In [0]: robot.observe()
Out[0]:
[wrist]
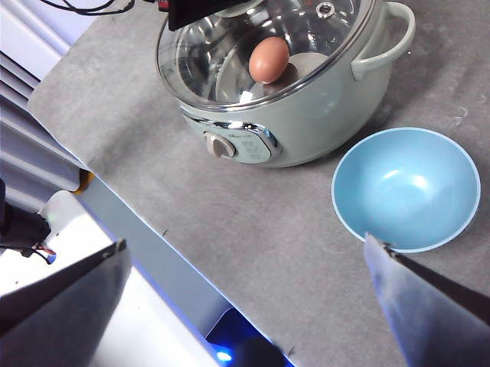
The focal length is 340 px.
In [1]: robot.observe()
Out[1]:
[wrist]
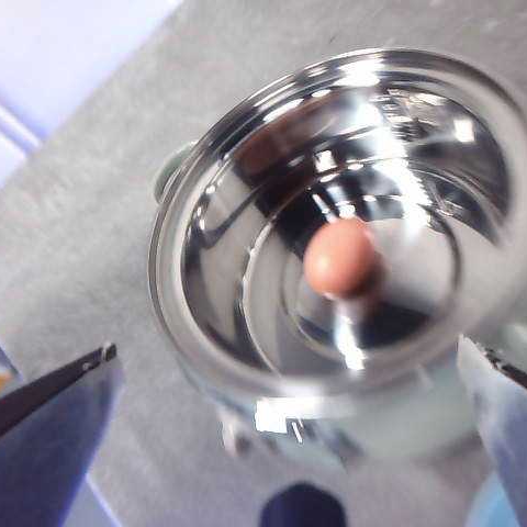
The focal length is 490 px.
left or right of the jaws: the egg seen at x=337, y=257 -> right
